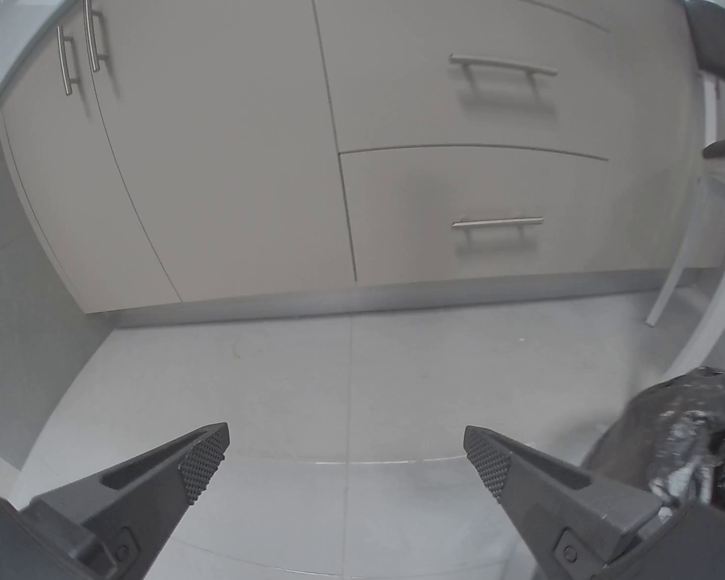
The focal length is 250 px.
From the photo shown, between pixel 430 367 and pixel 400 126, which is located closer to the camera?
pixel 400 126

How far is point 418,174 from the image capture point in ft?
1.126

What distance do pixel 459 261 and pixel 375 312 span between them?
0.723ft

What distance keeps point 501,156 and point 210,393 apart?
0.630 metres

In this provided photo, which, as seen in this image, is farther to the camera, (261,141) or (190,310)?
(190,310)

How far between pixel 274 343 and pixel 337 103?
1.465 ft

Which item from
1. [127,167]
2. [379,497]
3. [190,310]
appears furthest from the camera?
[190,310]

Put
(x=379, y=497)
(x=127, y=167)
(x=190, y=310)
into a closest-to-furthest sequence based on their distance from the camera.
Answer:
(x=379, y=497) → (x=127, y=167) → (x=190, y=310)

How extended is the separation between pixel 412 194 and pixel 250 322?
1.498ft

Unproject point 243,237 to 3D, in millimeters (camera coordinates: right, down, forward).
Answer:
(-197, -90, 390)

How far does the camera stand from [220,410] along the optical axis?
0.373 metres

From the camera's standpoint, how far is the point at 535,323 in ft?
1.587

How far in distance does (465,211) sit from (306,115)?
267mm

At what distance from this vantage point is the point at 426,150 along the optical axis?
0.323 m

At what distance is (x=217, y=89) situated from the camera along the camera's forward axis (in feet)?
0.845

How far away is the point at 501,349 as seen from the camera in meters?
0.440

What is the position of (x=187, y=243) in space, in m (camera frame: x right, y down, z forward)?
(-0.312, -0.088, 0.389)

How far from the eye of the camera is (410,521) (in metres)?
0.231

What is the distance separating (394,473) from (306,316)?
0.378 meters

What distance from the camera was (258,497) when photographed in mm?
257

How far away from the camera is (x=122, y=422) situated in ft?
1.088

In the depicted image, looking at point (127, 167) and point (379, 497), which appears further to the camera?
point (127, 167)

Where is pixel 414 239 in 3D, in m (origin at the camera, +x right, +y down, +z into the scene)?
(0.083, -0.081, 0.402)
